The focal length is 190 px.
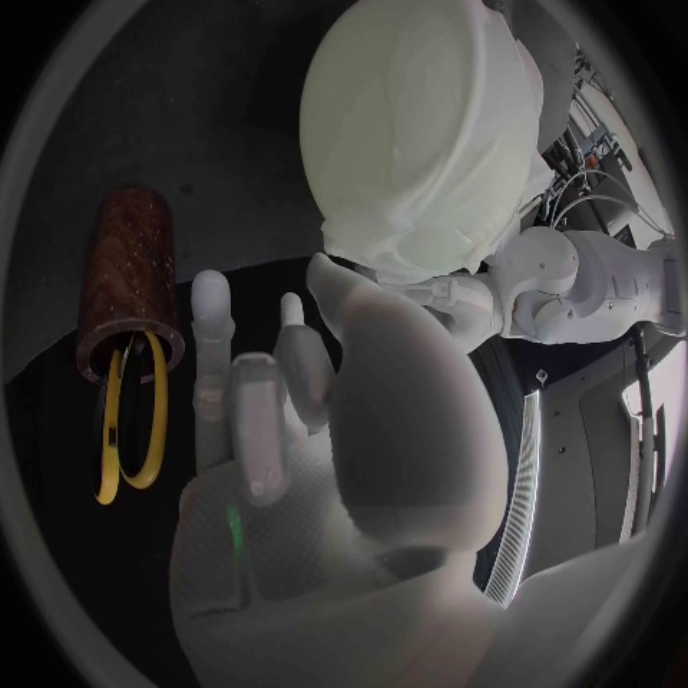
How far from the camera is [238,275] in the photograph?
233mm

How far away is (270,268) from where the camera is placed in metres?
0.259
